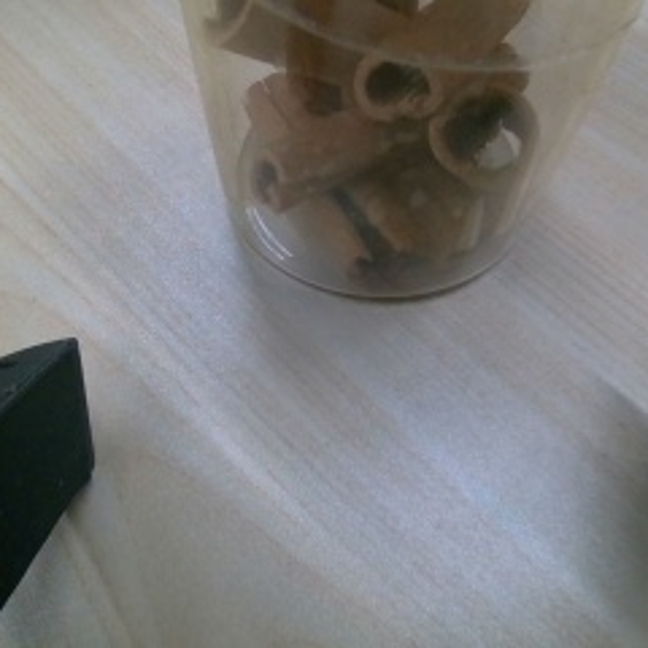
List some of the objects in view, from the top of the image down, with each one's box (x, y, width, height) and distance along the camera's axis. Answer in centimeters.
- brown cinnamon stick: [286, 0, 62, 113]; 7.2 cm
- brown cinnamon stick: [246, 73, 175, 138]; 8.6 cm
- brown cinnamon stick: [340, 157, 143, 108]; 9.2 cm
- brown cinnamon stick: [286, 194, 87, 81]; 9.7 cm

